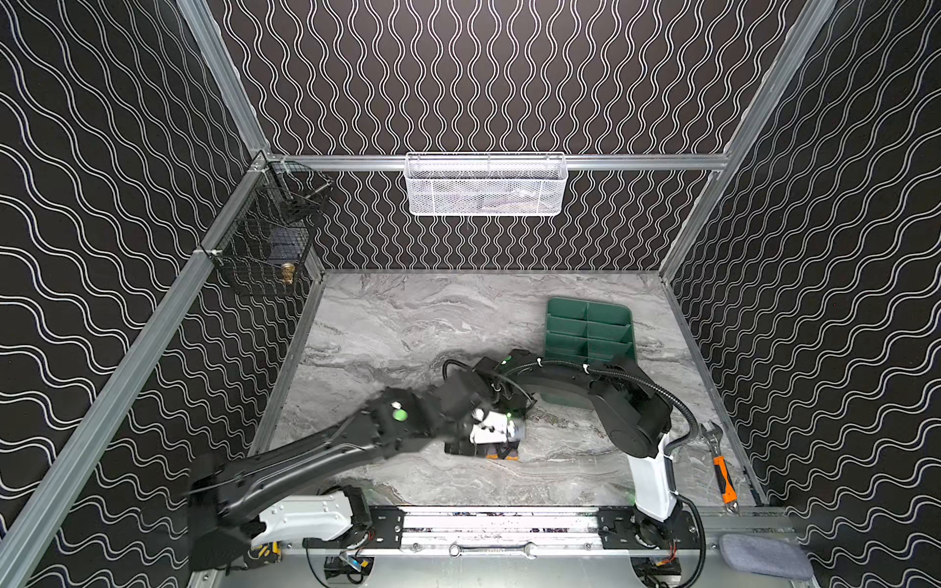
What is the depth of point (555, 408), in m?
0.930
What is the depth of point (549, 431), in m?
0.897
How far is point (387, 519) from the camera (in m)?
0.767
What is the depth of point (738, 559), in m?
0.698
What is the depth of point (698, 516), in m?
0.699
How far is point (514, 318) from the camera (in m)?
1.110
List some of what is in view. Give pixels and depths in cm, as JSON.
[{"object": "orange handled tool", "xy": [722, 471], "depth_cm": 82.2}, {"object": "grey cloth pad", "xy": [757, 554], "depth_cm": 70.5}]
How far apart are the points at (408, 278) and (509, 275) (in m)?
0.339
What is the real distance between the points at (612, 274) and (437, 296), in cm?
59.4
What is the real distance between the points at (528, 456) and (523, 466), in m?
0.024
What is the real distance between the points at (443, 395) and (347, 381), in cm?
54.2
